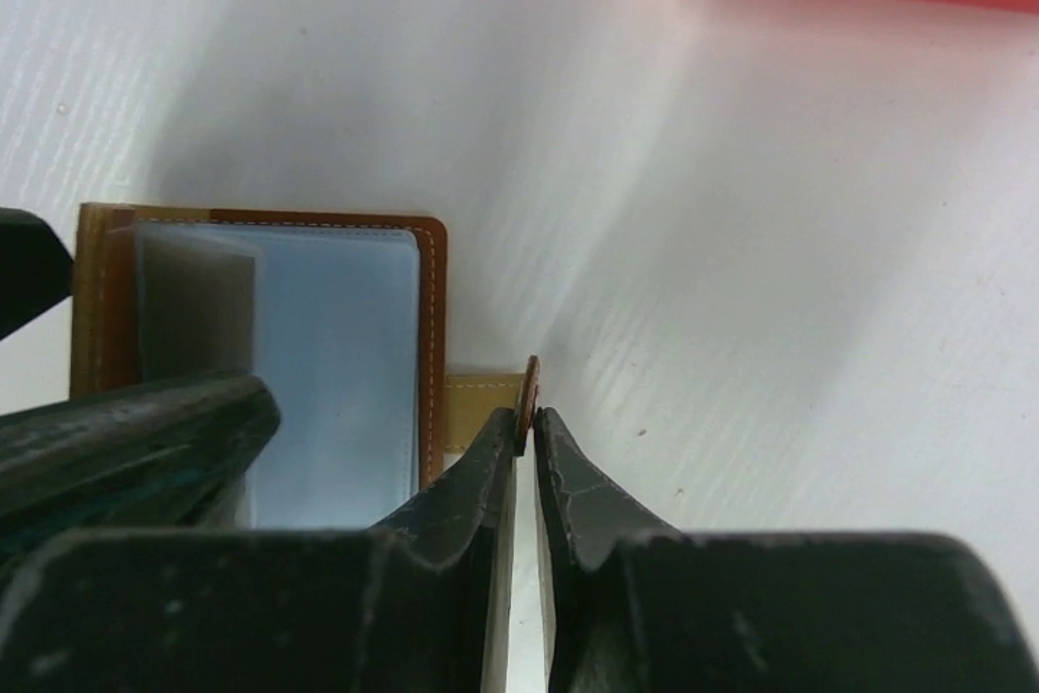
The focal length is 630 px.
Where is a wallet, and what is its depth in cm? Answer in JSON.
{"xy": [296, 296], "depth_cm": 14.6}
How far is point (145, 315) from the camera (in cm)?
14.1
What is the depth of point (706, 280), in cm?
16.3
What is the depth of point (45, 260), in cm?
8.9
